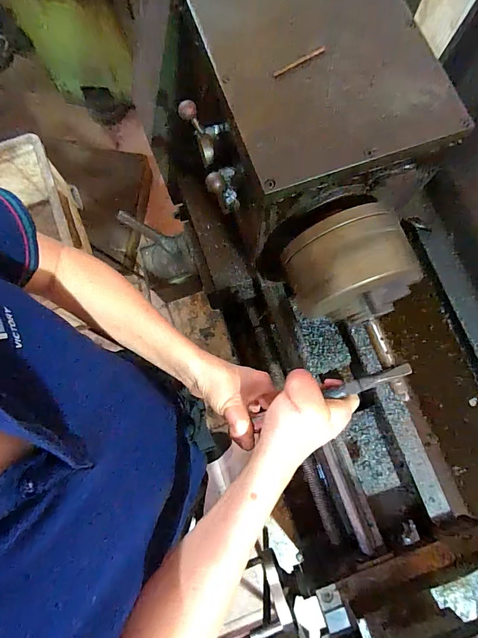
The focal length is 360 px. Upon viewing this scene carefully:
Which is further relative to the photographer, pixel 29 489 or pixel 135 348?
pixel 135 348

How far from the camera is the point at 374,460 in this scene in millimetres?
497

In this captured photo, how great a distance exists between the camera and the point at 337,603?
408mm

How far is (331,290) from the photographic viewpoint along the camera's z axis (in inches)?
13.18

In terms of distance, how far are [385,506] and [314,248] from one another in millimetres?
374

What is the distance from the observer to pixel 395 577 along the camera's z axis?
40.6 cm

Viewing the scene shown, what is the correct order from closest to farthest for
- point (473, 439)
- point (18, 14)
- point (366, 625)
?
point (366, 625), point (473, 439), point (18, 14)

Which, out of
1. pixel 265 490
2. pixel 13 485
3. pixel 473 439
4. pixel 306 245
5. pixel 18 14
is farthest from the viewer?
pixel 18 14

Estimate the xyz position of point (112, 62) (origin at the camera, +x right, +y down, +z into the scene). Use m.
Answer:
(-0.473, -0.962, 1.341)

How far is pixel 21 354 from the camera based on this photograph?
0.773 feet

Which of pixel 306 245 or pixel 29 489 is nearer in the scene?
pixel 29 489

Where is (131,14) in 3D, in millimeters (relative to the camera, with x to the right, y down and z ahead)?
(-359, -1016, 1194)

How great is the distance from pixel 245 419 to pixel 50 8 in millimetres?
1547

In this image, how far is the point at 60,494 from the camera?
0.693ft

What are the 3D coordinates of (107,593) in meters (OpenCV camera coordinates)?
(-0.089, 0.186, 0.243)

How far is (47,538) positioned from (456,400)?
2.274 ft

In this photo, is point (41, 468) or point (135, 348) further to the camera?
point (135, 348)

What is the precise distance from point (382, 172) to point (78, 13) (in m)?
1.40

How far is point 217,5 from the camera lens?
1.164ft

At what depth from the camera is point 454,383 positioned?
2.210ft

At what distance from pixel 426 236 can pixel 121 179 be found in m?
1.31

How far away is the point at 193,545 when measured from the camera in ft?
1.00

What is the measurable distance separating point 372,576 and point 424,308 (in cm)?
47.7
